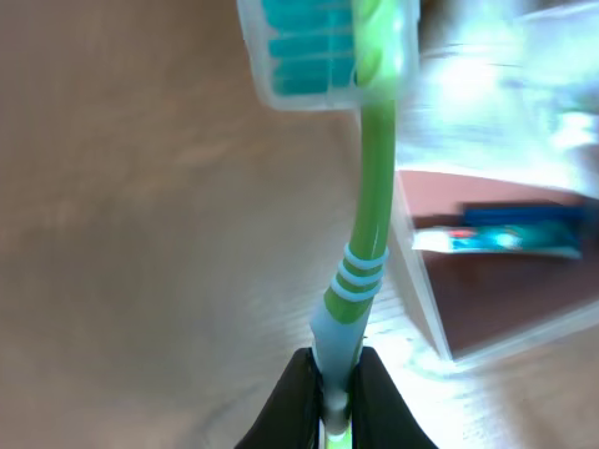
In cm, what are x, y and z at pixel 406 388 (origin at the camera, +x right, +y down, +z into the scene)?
(9.5, 14.6, 35.3)

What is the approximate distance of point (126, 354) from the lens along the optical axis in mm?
346

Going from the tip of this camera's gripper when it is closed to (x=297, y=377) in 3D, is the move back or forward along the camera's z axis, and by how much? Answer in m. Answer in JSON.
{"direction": "back", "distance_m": 0.017}

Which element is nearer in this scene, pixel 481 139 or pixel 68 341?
pixel 481 139

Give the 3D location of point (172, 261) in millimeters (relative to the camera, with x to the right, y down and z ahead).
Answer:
(-102, 30, 337)

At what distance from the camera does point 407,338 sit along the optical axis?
0.347m

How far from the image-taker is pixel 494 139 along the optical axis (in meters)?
0.304

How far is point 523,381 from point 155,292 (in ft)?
1.097

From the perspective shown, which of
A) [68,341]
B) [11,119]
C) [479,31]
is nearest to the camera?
[479,31]

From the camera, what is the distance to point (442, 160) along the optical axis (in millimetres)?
314

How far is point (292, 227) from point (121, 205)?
137mm

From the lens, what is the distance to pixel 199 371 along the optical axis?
1.143 ft

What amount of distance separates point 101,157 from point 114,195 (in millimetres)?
30

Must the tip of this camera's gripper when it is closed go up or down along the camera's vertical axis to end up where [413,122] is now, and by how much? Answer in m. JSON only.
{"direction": "up", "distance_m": 0.112}

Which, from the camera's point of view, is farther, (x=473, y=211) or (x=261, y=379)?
(x=261, y=379)

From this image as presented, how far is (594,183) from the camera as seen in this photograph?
315mm

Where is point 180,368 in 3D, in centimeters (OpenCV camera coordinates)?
(-10.0, 12.2, 34.8)

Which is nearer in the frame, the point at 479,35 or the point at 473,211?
the point at 479,35

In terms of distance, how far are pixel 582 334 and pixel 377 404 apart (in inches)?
15.07

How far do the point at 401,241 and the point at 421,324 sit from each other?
7.7cm

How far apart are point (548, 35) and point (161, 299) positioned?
0.363 m

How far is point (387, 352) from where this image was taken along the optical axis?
34.8 centimetres

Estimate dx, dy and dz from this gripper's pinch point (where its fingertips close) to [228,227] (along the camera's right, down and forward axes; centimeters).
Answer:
(-6.2, -3.1, 23.9)

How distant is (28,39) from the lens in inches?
12.40

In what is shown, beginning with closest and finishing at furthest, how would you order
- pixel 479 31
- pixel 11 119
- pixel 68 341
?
pixel 479 31 < pixel 11 119 < pixel 68 341

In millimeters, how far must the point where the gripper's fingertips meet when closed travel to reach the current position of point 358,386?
24

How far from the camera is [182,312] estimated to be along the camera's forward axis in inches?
13.48
